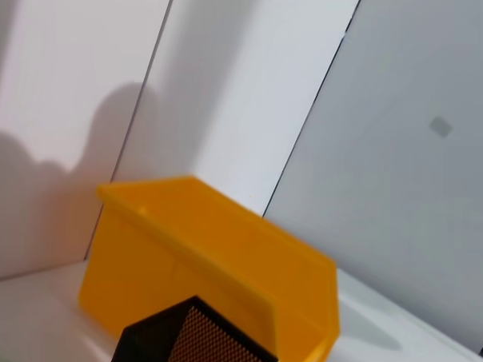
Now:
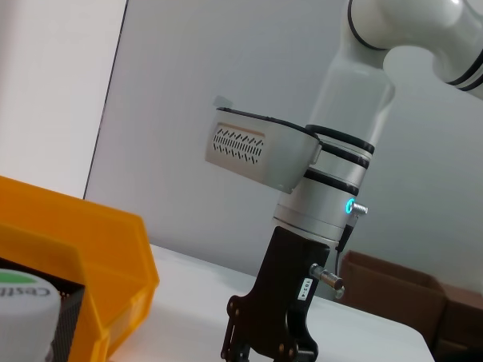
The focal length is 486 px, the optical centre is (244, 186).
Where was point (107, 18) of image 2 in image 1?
[334, 27]
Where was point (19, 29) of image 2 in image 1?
[252, 42]
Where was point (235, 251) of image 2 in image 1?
[417, 293]
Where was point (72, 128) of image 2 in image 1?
[277, 134]
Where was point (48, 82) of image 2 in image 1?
[266, 92]
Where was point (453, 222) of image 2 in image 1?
out of view
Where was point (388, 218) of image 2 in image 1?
out of view
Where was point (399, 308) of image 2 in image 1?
out of view
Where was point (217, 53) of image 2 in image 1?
[446, 75]
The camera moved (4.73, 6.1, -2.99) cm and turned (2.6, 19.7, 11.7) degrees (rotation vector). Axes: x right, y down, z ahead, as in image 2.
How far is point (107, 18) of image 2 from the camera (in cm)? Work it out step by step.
Match in image 1: (334, 27)
Lens distortion: small
Without the rotation = (334, 27) rotated by (-2.6, -19.7, -11.7) degrees = (134, 52)
Shift in y = 52 − 18 = 34 px
Pixels from centre = 52 − 186 = -134 px
Depth = (focal length × move down − pixels from centre × move ahead) / shift = (486 × 6.1 − (-134) × (-2.99)) / 34 = (2964.6 − 400.66) / 34 = 2563.94 / 34 = 75.4 cm
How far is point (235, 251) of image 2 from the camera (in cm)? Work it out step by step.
Match in image 1: (417, 293)
Lens distortion: small
Without the rotation = (417, 293) rotated by (-2.6, -19.7, -11.7) degrees = (264, 290)
Shift in y = 290 − 251 = 39 px
Pixels from centre = 290 − 186 = 104 px
Depth = (focal length × move down − pixels from centre × move ahead) / shift = (486 × 6.1 − 104 × (-2.99)) / 39 = (2964.6 − (-310.96)) / 39 = 3275.56 / 39 = 84.0 cm
